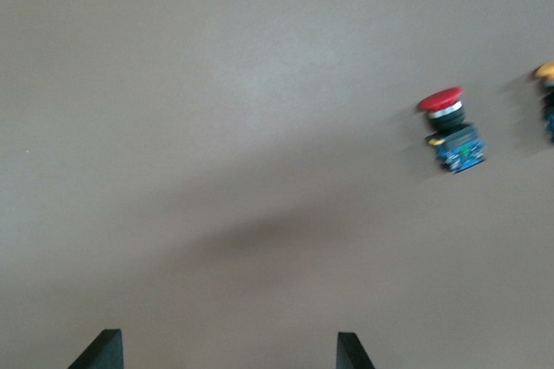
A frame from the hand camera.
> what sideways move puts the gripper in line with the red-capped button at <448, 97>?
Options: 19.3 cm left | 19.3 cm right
19.3 cm right
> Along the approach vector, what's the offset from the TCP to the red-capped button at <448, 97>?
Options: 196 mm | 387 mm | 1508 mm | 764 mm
196 mm
